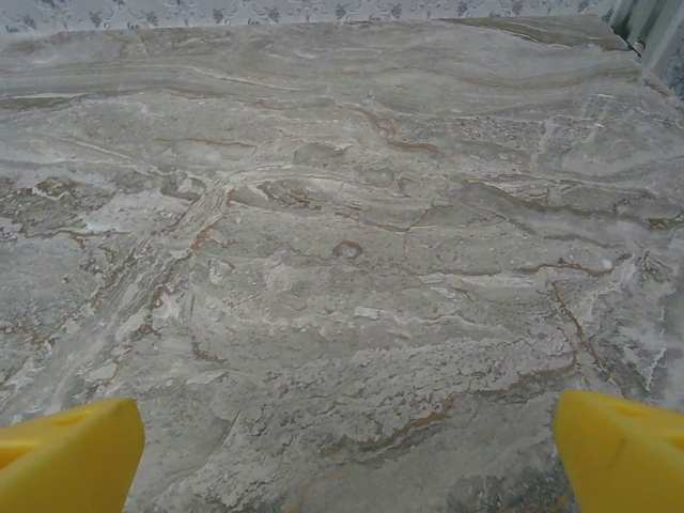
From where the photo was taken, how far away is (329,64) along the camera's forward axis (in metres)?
0.32

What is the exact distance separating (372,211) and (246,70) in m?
0.18

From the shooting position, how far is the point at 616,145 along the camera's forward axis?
25.5 centimetres

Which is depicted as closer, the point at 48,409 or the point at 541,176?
the point at 48,409

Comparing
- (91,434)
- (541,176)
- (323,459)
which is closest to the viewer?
(91,434)

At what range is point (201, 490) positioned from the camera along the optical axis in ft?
0.47

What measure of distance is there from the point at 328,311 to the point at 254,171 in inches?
4.17

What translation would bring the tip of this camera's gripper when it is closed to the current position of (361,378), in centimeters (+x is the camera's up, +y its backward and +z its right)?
(-1.3, -7.2, 0.6)

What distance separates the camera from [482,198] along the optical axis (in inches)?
8.97

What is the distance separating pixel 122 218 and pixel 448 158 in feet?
0.61

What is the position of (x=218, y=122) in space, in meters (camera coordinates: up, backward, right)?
(0.090, -0.277, -0.083)

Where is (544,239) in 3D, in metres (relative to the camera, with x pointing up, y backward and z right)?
(0.009, -0.209, 0.101)

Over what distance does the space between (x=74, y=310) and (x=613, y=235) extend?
0.861 feet

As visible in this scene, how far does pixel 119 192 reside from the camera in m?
0.24

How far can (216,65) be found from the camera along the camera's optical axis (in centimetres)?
32.5

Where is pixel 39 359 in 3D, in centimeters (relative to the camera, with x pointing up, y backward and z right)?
(-4.3, -17.3, -12.8)

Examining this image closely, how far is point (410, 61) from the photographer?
1.061ft

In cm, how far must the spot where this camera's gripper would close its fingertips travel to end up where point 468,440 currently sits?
7.9

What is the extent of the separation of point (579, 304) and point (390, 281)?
0.278ft

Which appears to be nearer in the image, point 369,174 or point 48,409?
point 48,409

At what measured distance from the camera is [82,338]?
0.586 ft

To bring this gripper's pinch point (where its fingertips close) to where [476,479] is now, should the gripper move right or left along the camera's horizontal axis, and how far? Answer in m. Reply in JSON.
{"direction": "right", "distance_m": 0.045}

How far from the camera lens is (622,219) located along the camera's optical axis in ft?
0.71

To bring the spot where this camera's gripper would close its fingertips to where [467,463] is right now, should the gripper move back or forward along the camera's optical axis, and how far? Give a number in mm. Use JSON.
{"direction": "forward", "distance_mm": 52}

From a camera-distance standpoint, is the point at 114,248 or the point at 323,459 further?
the point at 114,248

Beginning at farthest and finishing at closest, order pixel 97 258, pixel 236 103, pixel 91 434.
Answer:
pixel 236 103 → pixel 97 258 → pixel 91 434
